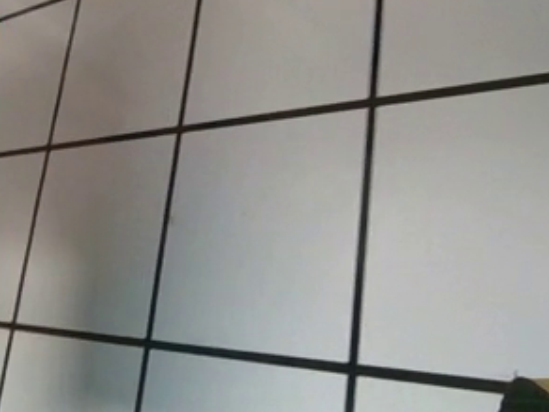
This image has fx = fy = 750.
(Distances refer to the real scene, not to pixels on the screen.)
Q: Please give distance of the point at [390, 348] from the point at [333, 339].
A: about 2.2 centimeters
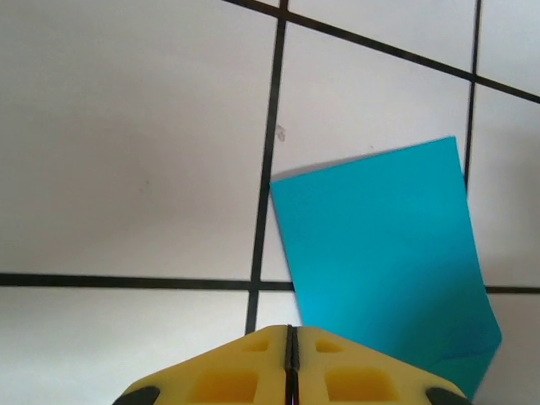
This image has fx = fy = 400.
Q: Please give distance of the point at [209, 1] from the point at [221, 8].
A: about 0.5 centimeters
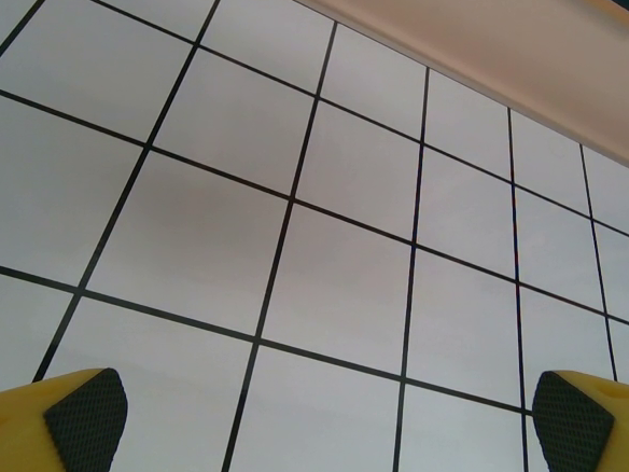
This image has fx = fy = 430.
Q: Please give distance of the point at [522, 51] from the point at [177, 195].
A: about 37.1 centimeters
